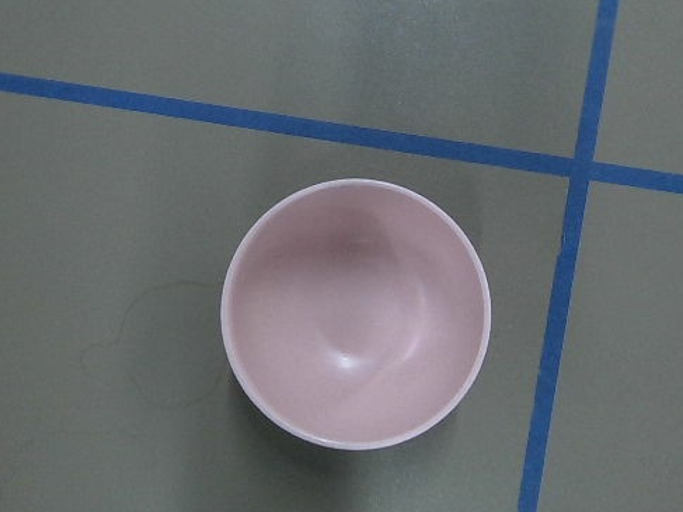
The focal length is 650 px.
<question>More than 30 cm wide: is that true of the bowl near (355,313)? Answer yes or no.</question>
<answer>no</answer>
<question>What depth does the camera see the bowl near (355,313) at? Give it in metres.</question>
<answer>The bowl near (355,313) is at a depth of 0.348 m.</answer>
